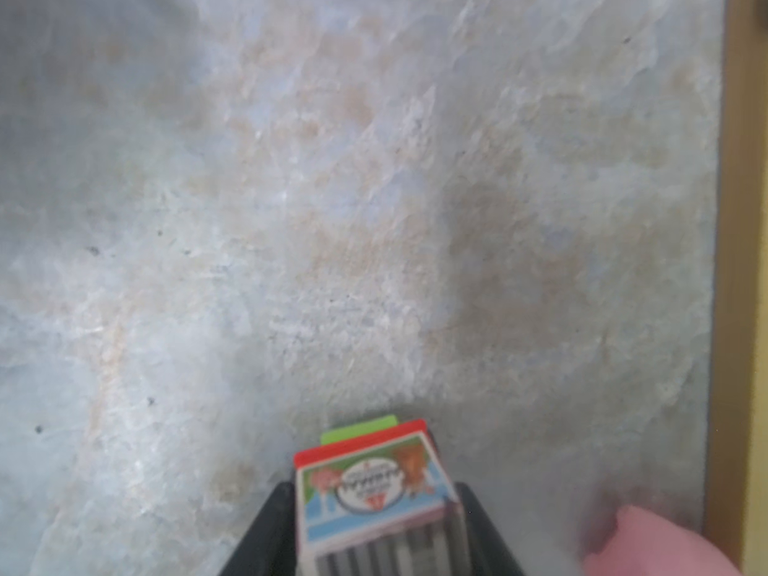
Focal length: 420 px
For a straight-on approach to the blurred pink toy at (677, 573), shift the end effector 0.074 metres right and 0.017 metres down.
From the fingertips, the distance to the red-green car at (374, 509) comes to 0.031 metres.
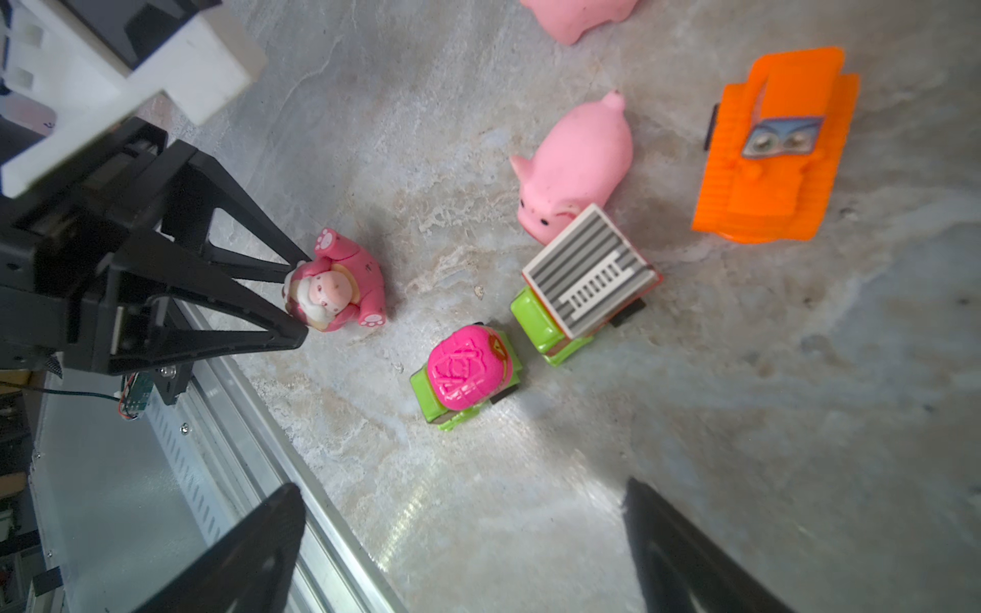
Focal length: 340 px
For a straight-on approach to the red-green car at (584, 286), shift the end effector 0.036 metres right and 0.047 metres up.
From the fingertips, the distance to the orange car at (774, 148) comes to 0.118 metres.
